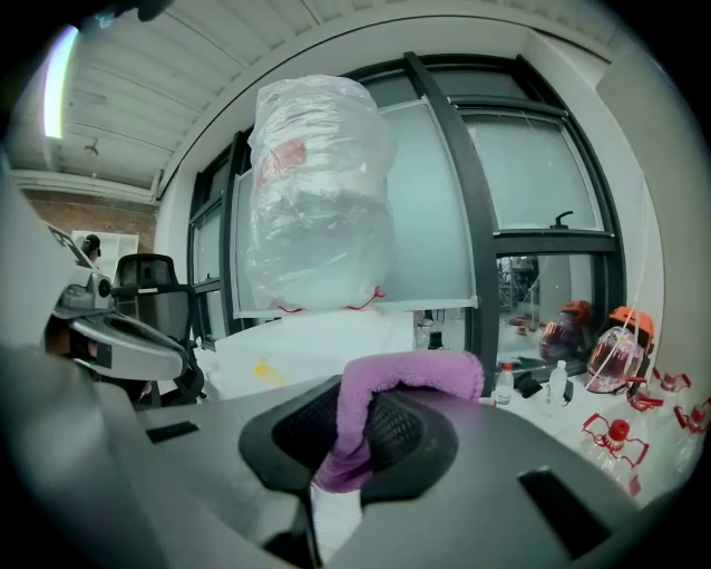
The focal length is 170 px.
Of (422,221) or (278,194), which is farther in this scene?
(422,221)

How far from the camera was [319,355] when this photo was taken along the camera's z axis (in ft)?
0.480

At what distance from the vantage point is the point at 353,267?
0.214 meters

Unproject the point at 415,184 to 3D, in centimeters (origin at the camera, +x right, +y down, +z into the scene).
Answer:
(29.3, -49.4, 74.0)

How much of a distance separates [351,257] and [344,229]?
3.5 cm

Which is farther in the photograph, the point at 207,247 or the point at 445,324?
the point at 207,247

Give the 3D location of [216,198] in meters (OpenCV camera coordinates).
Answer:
(-1.307, -0.827, 1.232)

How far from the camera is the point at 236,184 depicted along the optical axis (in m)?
1.206

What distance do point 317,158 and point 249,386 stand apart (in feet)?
1.027

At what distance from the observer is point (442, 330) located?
0.735m

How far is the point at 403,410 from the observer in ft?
0.201

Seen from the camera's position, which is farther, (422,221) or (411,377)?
(422,221)

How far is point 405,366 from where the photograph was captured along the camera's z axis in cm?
7.9

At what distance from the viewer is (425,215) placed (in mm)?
731

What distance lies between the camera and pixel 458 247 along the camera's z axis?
2.242 feet

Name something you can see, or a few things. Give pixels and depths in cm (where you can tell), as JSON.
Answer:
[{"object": "dispenser", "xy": [323, 340]}, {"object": "cloth", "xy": [379, 372], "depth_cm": 8.4}]

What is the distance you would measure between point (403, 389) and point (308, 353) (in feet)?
0.333

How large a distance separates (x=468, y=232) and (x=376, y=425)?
799 millimetres
